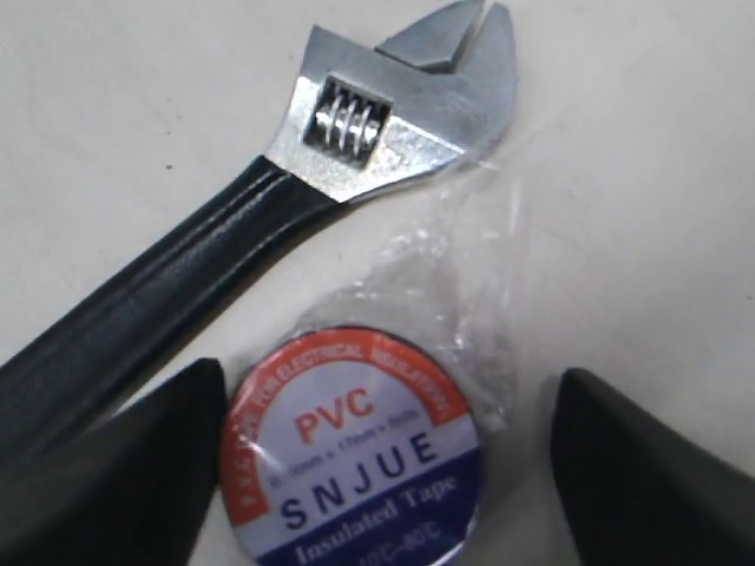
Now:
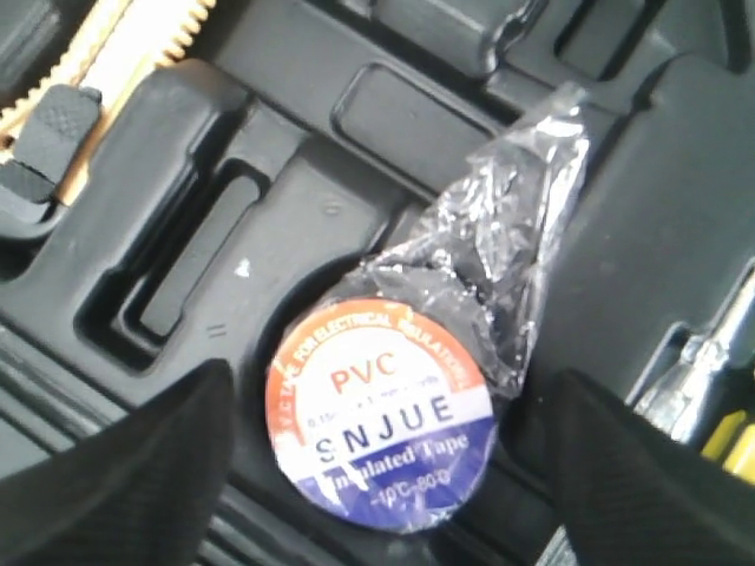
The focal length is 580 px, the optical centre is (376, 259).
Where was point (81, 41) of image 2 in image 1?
out of view
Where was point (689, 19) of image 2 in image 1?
out of view
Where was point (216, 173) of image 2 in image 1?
out of view
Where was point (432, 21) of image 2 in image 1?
out of view
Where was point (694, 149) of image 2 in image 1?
out of view
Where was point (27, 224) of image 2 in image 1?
out of view
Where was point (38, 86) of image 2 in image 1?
out of view
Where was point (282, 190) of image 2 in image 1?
out of view
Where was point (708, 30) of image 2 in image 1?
out of view
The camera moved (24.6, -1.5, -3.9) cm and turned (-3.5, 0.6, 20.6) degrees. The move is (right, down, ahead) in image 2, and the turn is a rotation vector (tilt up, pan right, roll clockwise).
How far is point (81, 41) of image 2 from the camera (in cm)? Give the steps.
Match in image 1: out of view, so can't triangulate
Depth ~ 14.3 cm
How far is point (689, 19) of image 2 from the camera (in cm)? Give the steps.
Match in image 1: out of view, so can't triangulate
Depth ~ 13.9 cm
